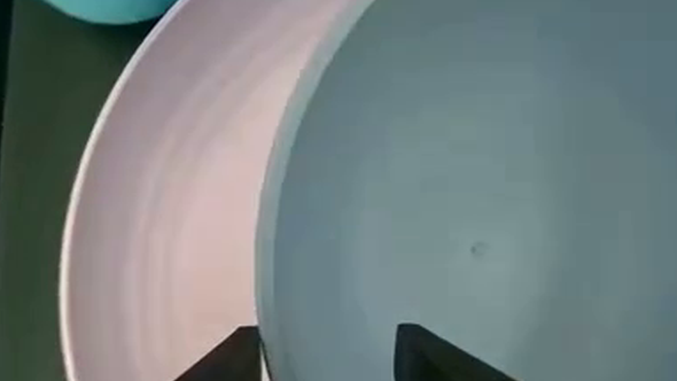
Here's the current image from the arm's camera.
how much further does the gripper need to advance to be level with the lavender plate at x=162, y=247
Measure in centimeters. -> 6.3 cm
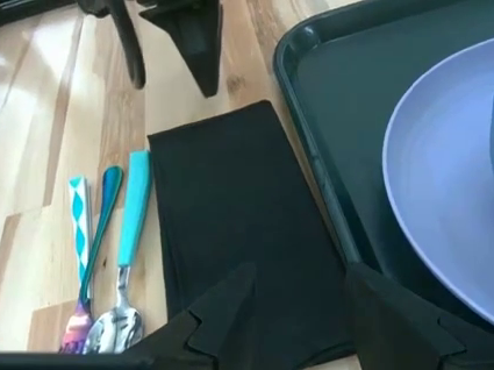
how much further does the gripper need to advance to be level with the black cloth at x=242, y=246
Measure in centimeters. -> 15.6 cm
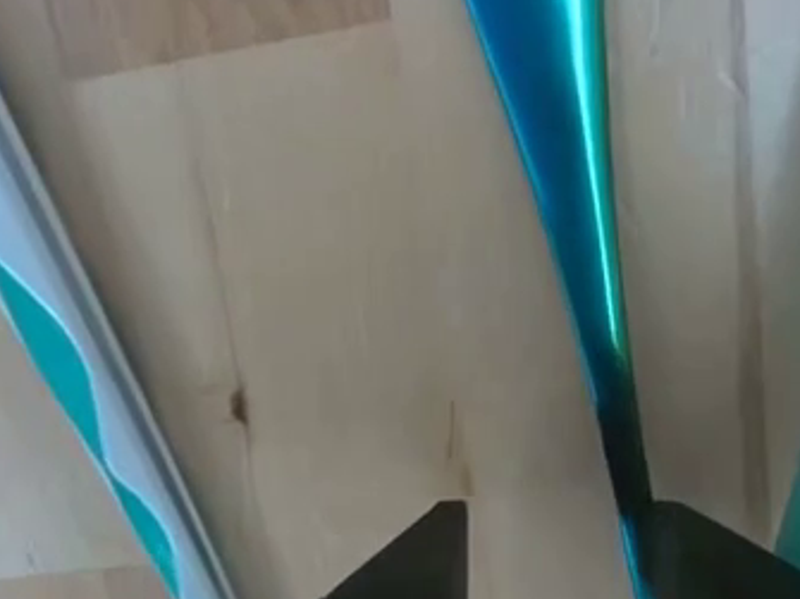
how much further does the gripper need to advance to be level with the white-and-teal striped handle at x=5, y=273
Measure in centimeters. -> 1.0 cm
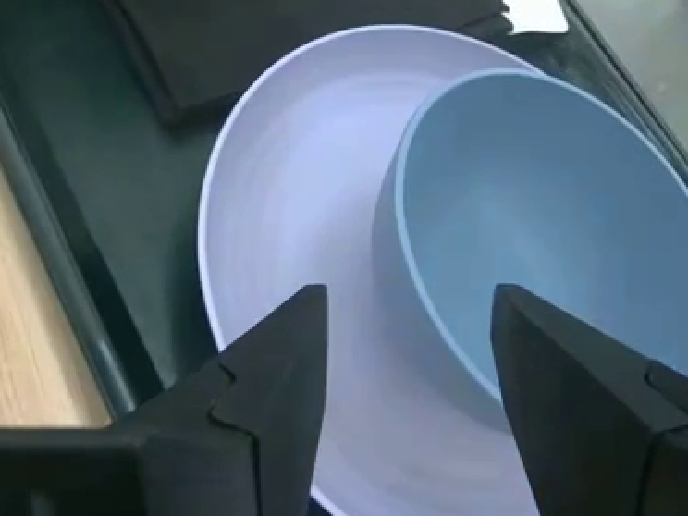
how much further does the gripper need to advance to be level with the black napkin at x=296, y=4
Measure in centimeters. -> 26.2 cm
